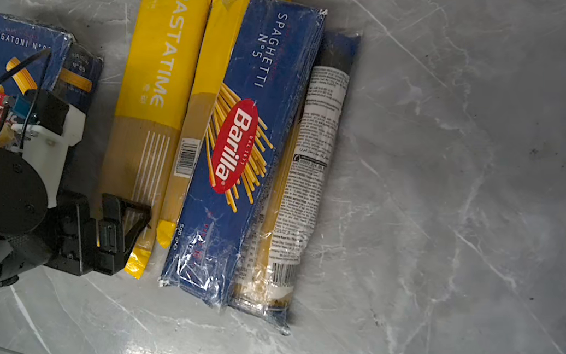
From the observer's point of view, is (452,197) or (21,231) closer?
(21,231)

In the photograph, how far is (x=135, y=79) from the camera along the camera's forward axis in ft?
1.291

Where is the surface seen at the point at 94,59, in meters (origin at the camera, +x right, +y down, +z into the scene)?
(-0.227, -0.131, 0.420)

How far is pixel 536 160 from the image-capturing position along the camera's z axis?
0.361 meters

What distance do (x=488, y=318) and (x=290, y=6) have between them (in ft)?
1.006

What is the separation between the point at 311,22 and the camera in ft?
1.159

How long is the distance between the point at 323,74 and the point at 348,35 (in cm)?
6.4

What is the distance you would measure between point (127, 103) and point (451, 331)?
1.234ft

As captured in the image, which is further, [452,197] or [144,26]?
[144,26]

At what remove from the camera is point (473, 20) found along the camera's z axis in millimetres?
392

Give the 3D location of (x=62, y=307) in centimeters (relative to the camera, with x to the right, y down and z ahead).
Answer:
(-26.1, 14.5, 38.6)

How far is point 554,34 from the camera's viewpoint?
0.381 meters

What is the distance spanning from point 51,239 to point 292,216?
8.39 inches

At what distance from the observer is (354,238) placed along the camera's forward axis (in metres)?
0.364

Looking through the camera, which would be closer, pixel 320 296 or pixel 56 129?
pixel 56 129

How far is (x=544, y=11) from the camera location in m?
0.386

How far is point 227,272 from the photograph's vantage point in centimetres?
30.2

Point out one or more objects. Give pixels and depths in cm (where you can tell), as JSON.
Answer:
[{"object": "clear bag", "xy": [311, 167]}, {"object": "blue bag", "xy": [242, 151], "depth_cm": 31.9}, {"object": "Pastatime bag", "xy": [152, 111], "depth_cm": 38.4}]
